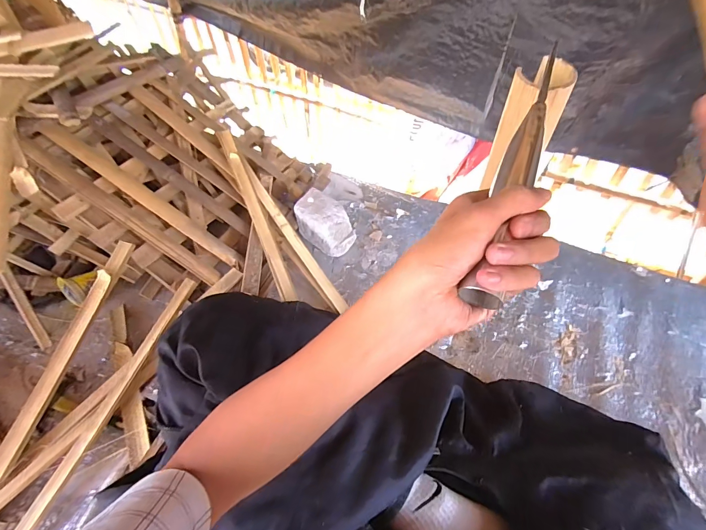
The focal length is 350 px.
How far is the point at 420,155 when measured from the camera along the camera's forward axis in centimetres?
152.4

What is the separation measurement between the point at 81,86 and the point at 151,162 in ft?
0.82

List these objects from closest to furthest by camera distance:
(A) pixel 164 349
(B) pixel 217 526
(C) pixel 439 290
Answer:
(C) pixel 439 290
(B) pixel 217 526
(A) pixel 164 349

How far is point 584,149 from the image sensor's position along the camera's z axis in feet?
3.87

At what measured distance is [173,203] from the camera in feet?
2.66

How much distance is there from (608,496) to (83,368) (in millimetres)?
859

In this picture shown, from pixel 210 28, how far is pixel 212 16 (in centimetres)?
22.6

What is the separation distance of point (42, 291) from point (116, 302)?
0.17m

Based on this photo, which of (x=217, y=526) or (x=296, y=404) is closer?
(x=296, y=404)

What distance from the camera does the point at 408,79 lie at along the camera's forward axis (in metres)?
1.22

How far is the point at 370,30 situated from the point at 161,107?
749 millimetres

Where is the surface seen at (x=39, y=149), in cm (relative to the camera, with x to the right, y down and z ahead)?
(-60.2, -22.2, 67.8)

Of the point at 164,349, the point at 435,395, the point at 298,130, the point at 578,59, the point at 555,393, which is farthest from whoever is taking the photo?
the point at 298,130

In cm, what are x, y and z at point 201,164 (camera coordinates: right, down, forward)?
(-36.6, -24.2, 85.1)

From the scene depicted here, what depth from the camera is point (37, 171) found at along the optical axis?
2.142 ft

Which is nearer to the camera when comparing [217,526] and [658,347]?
[217,526]

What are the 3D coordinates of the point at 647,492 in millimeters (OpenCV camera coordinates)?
(370, 285, 443)

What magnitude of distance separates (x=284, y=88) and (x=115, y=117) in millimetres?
1145

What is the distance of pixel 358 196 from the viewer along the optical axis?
101.3 centimetres

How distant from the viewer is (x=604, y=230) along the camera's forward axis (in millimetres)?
1461

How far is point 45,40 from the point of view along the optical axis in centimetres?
73.8

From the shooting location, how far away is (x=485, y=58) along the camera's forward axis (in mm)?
1029
